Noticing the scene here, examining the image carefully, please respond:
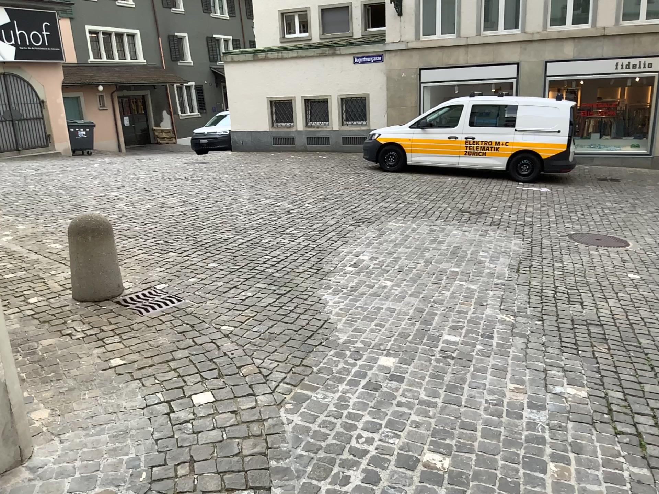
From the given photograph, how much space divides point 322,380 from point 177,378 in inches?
32.8

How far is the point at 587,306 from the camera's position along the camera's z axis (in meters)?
4.64

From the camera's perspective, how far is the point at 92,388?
9.99ft

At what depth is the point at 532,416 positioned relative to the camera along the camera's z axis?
2875mm

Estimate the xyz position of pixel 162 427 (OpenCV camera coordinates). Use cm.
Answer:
(-79, 88, 268)

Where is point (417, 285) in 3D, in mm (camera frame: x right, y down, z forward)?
(843, 347, 4961)

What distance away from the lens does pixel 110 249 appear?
4.47 m

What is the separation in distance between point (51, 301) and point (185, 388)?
1.96 m

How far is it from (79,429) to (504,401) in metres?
2.21

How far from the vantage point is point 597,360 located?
3.61m

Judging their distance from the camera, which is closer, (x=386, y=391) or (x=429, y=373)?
(x=386, y=391)

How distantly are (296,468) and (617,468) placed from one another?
1457 mm

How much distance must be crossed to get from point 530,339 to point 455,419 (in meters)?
1.34

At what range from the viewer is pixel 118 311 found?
4.16 metres

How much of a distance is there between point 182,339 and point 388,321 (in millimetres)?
1494

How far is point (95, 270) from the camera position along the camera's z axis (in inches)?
174

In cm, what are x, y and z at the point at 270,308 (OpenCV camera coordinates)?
(-42, 48, 427)

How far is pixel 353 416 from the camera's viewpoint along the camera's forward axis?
9.24 ft

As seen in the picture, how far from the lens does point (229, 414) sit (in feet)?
9.20
